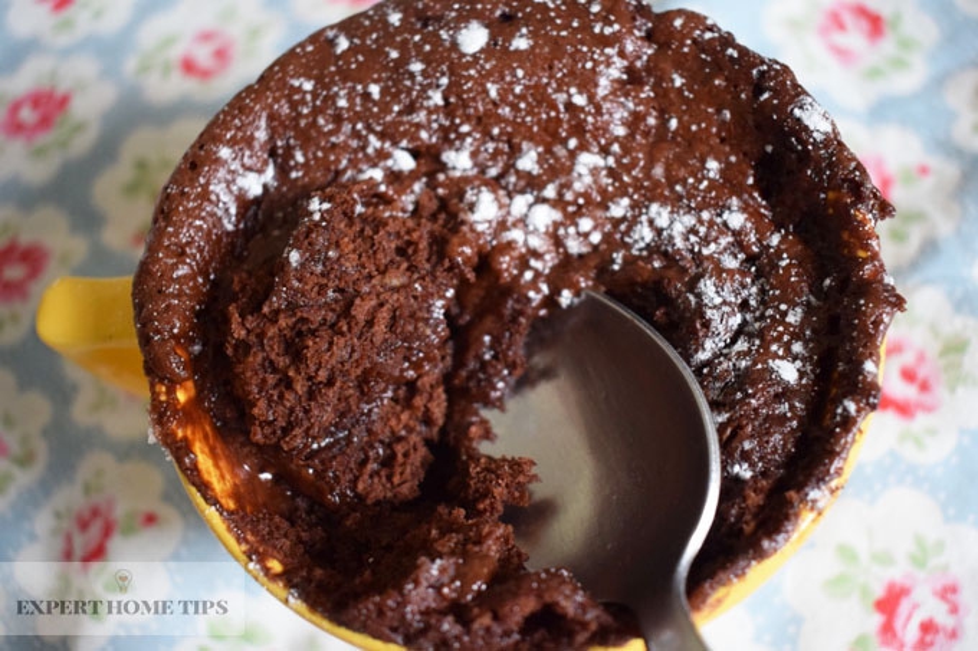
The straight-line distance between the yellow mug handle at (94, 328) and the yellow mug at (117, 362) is 1 cm.
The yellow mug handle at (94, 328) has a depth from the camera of 19 cm.
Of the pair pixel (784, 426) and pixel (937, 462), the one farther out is pixel (937, 462).
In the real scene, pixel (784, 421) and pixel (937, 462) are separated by 5 cm, point to point.
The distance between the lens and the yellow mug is 20 cm.
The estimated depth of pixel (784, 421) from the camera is 18 cm.
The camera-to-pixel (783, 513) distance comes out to 17 cm.
